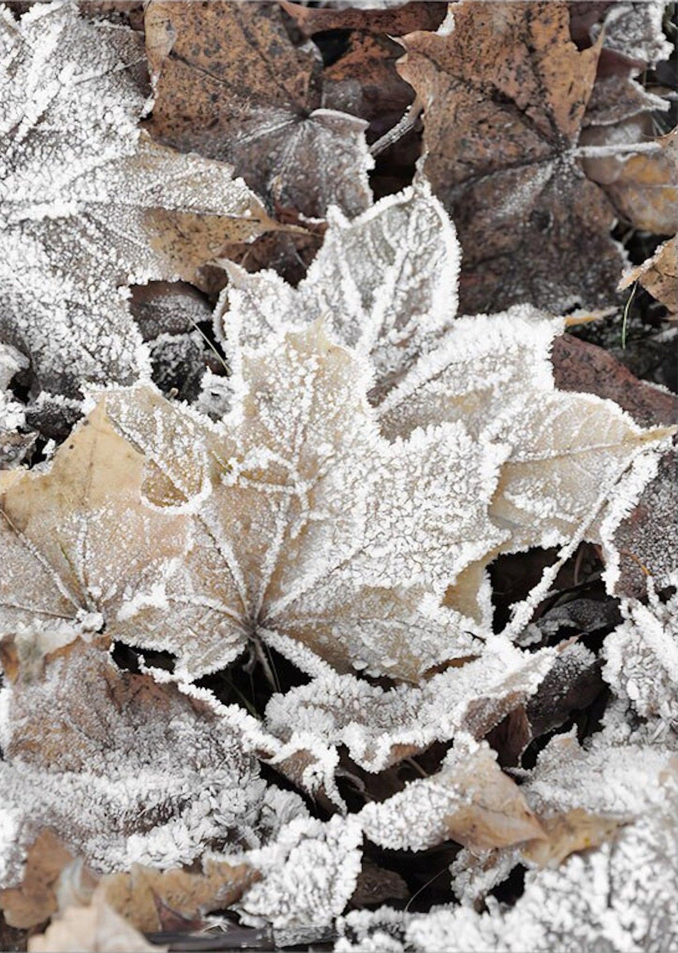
<question>Estimate how far from the lens the rust colored leaf seen at (175, 892) is. Answer in mm.</question>
<answer>approximately 355 mm</answer>
